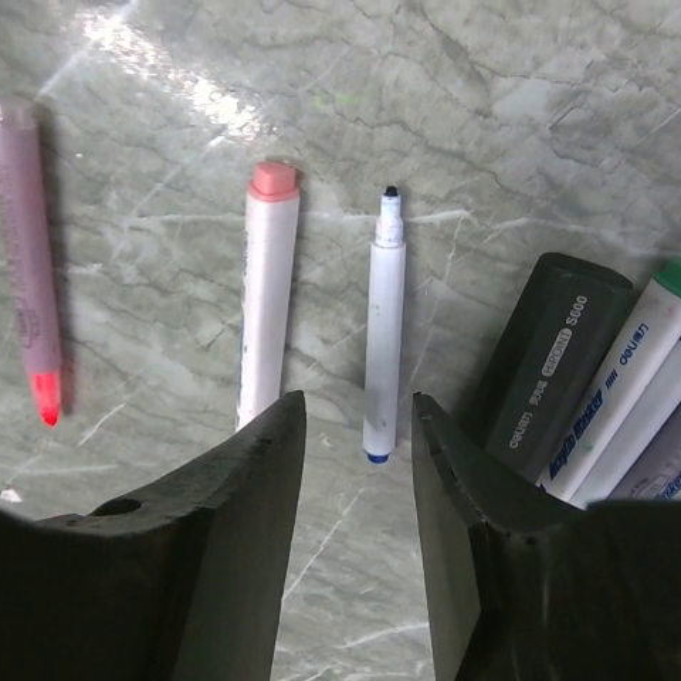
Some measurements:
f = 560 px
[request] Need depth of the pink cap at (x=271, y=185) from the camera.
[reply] Approximately 0.132 metres.
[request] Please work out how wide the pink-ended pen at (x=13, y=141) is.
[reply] My estimate is 0.012 metres.
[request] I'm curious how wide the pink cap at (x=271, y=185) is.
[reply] 0.011 metres
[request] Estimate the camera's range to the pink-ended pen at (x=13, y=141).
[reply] It's 0.140 metres away.
